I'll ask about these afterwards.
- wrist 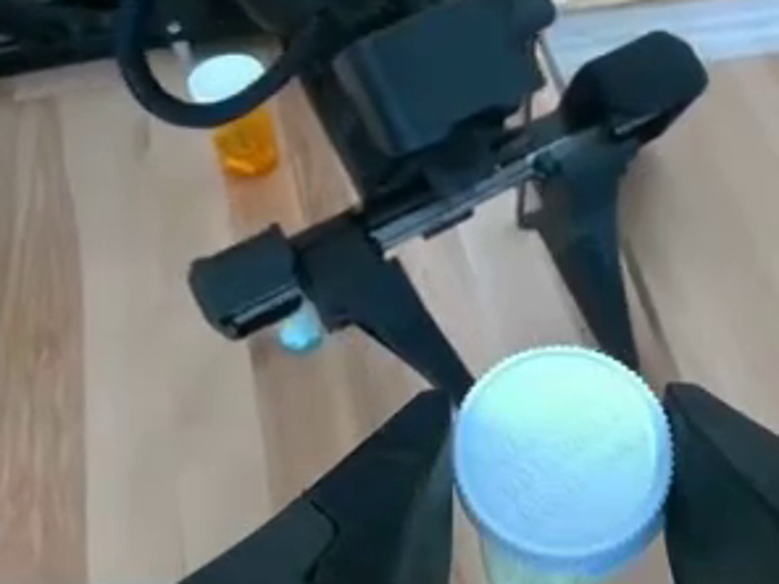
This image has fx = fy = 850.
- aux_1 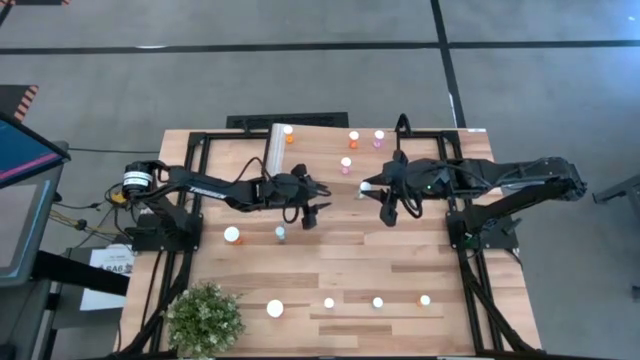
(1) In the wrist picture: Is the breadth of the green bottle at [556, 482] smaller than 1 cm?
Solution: No.
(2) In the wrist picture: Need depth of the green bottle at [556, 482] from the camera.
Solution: I'd say 9.3 cm.
